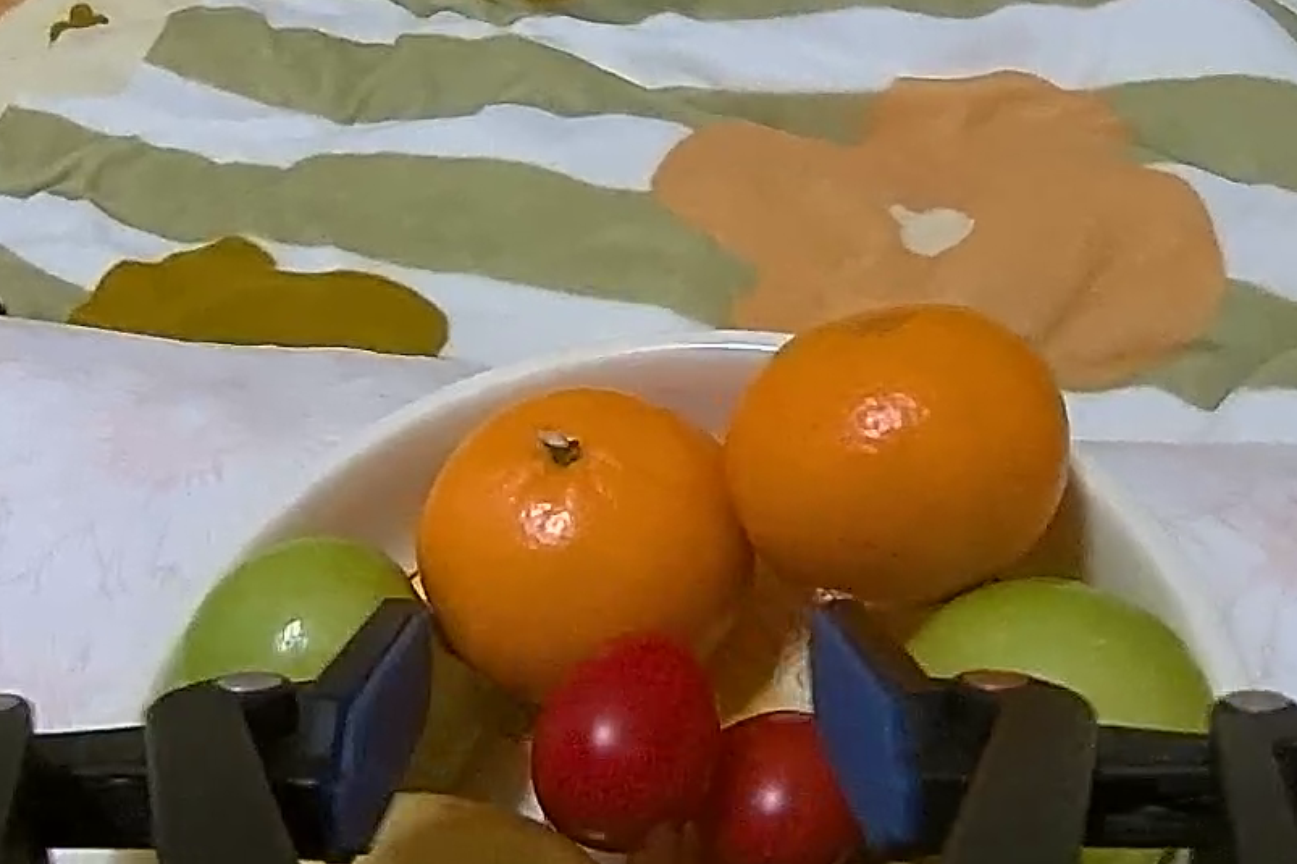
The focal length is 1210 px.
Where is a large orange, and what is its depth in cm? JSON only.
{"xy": [902, 444], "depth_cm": 18.7}
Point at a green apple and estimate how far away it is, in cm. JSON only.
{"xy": [1073, 633], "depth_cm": 16.6}
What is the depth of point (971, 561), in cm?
18.5
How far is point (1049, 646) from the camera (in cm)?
16.6
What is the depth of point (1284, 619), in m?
0.214
